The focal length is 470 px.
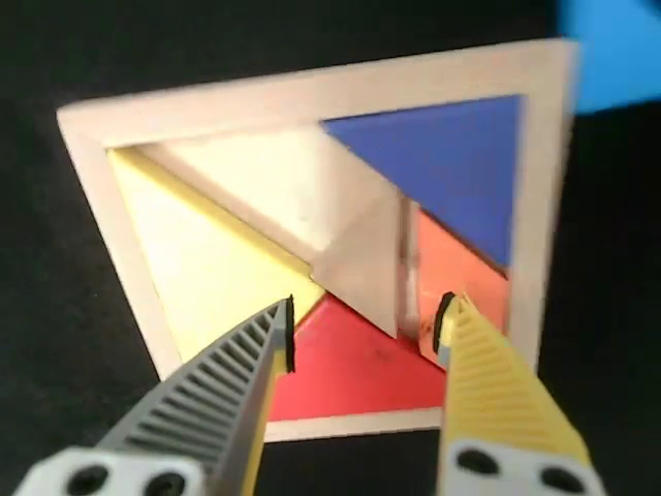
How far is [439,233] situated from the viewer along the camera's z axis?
0.458 feet

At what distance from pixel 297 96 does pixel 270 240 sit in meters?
0.045

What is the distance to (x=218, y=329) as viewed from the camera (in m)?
0.156

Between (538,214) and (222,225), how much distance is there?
9.3 cm

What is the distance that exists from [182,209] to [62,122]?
0.127 feet

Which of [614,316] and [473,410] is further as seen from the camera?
[614,316]

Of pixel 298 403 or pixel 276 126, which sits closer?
pixel 276 126

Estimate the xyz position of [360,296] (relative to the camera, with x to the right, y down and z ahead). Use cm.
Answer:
(1.0, 1.5, 15.1)

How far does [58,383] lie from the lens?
0.561ft

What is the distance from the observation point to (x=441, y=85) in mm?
121

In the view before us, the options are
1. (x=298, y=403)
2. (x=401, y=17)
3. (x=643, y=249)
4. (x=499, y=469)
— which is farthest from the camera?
(x=298, y=403)

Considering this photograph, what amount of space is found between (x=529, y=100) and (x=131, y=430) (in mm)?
119

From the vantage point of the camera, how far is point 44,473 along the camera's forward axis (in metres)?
0.071

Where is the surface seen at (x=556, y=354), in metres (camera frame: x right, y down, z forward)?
(0.079, 0.036, 0.164)

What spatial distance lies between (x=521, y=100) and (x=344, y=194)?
0.053 meters

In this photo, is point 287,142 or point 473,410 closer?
point 473,410

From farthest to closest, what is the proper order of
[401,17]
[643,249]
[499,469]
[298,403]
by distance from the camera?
[298,403] → [643,249] → [401,17] → [499,469]

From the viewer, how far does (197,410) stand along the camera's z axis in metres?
0.088

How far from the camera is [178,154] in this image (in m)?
0.135

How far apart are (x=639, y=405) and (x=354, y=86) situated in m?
0.155

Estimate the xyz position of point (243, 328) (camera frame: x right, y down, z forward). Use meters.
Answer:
(-0.021, 0.019, 0.114)

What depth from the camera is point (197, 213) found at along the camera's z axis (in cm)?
13.9

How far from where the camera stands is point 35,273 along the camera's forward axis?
0.496ft
